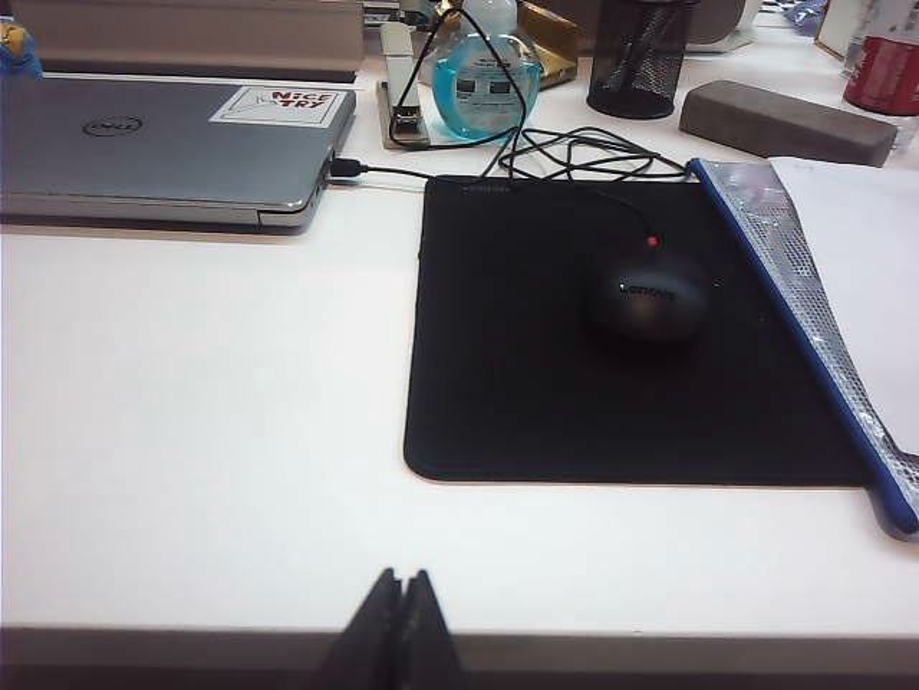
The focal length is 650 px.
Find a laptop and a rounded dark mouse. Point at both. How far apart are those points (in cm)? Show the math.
Laptop: at (224, 157), depth: about 44.3 cm
Rounded dark mouse: at (646, 295), depth: about 31.7 cm
Difference across the image: about 27.1 cm
Depth difference = 44.3 - 31.7 = 12.6 cm
Total distance = sqrt(difference across the image^2 + depth difference^2) = sqrt(27.1^2 + 12.6^2) = 29.9 cm
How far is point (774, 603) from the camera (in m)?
0.222
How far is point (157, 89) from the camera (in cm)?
55.1
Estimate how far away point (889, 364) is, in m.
0.307
